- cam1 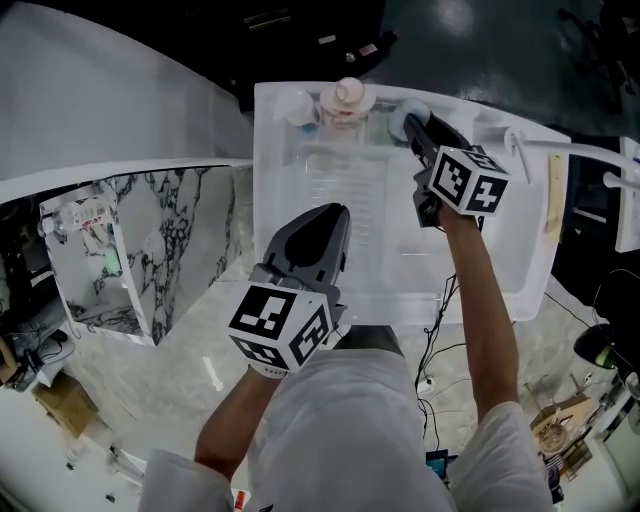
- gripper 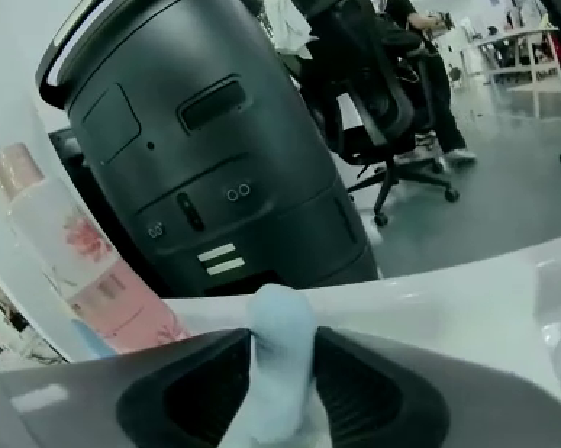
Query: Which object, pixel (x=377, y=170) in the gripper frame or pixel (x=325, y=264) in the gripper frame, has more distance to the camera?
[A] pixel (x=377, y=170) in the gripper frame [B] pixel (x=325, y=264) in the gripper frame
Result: A
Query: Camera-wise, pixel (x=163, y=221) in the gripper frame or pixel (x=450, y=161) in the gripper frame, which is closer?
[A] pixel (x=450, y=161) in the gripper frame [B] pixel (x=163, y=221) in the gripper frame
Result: B
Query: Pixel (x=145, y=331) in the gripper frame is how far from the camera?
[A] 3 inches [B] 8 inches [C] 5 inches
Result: C
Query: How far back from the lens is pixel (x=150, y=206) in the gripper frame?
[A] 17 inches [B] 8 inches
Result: A
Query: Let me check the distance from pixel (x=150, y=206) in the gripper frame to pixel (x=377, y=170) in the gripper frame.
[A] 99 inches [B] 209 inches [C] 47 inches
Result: C
